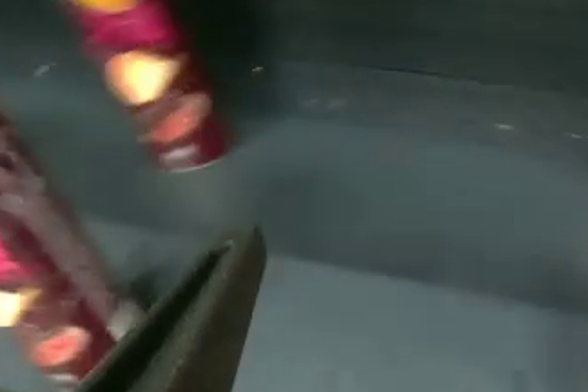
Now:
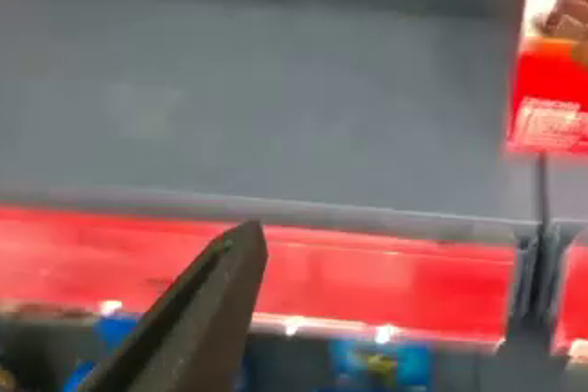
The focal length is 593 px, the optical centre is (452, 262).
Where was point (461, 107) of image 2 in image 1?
out of view
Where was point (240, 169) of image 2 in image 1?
out of view
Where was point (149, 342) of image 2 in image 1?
on the gripper
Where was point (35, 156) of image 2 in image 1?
out of view
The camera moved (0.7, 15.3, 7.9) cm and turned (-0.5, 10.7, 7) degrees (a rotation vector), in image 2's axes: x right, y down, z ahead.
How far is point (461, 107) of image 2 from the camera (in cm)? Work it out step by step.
Same point in image 1: out of view, so can't triangulate
Depth by eye ≈ 25.7 cm
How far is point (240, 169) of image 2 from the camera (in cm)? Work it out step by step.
Same point in image 1: out of view, so can't triangulate
Depth by eye ≈ 23.0 cm
